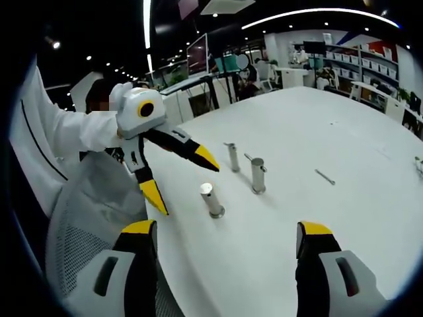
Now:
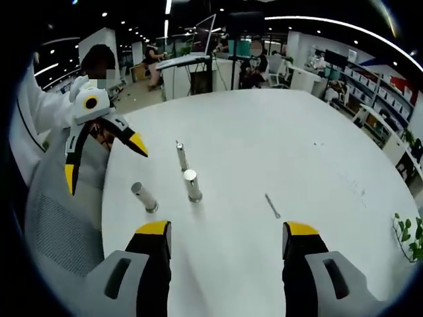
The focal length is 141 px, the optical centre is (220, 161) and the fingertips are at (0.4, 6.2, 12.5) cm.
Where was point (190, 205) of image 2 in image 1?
[257, 198]
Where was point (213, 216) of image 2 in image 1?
[282, 200]
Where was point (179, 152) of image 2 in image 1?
[231, 152]
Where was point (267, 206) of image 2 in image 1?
[320, 178]
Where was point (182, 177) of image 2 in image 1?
[239, 176]
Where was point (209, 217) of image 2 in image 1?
[279, 202]
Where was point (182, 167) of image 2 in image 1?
[234, 168]
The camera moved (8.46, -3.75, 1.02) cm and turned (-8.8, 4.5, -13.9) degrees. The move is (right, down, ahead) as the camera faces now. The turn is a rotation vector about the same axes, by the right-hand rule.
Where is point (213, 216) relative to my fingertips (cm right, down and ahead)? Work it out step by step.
Match in image 1: (282, 200)
Lens distortion: too large to triangulate
Estimated depth: about 21.7 cm
Right of the camera: about -1.0 cm
Down from the camera: about 9.0 cm
From the fingertips = (right, down, depth) - fingertips = (-1.0, 9.0, 21.7) - (0.4, 6.2, 12.5) = (-1.4, 2.8, 9.2) cm
Between the fingers? no
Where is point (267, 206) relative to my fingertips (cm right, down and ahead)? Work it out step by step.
Match in image 1: (320, 178)
Lens distortion: too large to triangulate
Estimated depth: about 23.0 cm
Right of the camera: about 8.3 cm
Down from the camera: about 7.9 cm
From the fingertips = (right, down, depth) - fingertips = (8.3, 7.9, 23.0) - (0.4, 6.2, 12.5) = (7.9, 1.7, 10.5) cm
Between the fingers? no
